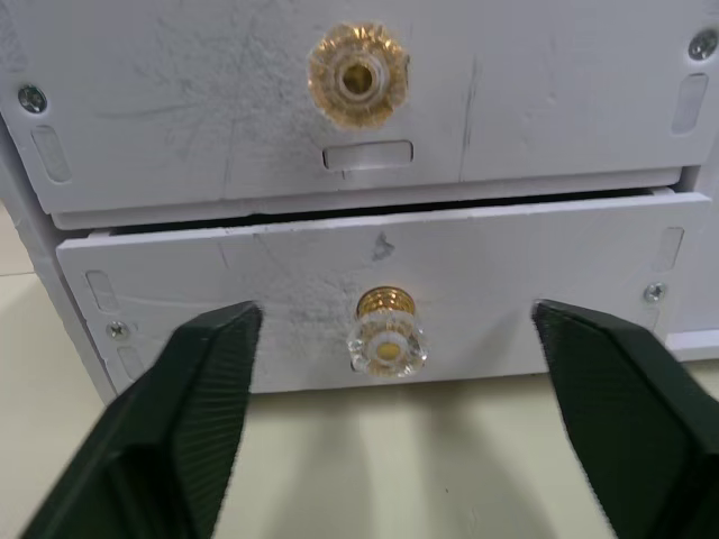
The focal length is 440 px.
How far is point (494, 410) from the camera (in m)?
0.125
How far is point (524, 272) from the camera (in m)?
0.103
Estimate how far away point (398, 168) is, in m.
0.094
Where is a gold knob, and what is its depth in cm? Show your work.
Pixel: (357, 64)
Endpoints: (358, 24), (358, 128)
Size in the image = 128 - 24 = 104 px
True size ~ 1.9 cm
Distance = focal length * true size / size in the image = 440 * 1.9 / 104 = 8.0 cm
